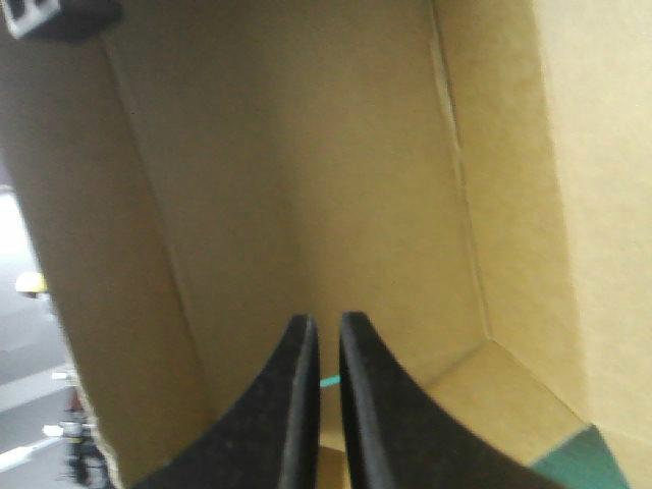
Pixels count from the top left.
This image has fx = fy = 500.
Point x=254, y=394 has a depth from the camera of 8.3 centimeters.
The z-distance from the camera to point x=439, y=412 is 7.7 centimeters.
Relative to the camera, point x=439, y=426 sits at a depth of 7.2 centimeters.
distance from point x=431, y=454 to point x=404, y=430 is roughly 0.7 centimeters
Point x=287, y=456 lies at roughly 6.5 centimeters from the camera.
